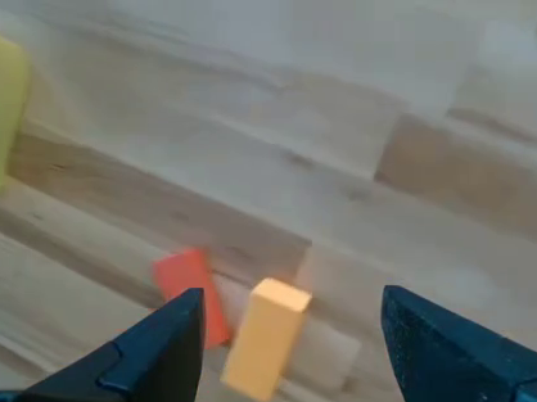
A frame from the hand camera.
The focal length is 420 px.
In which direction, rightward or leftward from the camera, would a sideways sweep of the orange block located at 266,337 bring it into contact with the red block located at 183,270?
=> leftward
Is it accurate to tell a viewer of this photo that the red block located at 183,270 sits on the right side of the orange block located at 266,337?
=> no
